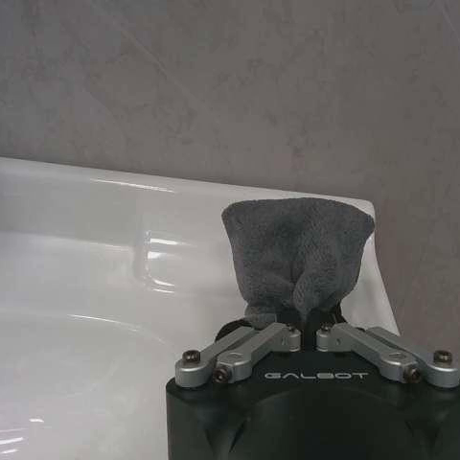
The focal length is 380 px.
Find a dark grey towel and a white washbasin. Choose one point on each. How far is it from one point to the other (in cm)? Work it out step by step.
Dark grey towel: pixel (296, 246), depth ≈ 22.8 cm
White washbasin: pixel (109, 272), depth ≈ 33.7 cm
Gap across the image ≈ 16.7 cm
Depth gap = 33.7 − 22.8 = 10.9 cm
Straight-line distance = √(gap across the image² + depth gap²) = √(16.7² + 10.9²) = 19.9 cm
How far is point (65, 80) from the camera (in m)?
0.31
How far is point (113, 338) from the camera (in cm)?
28.8
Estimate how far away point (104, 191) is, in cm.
33.8
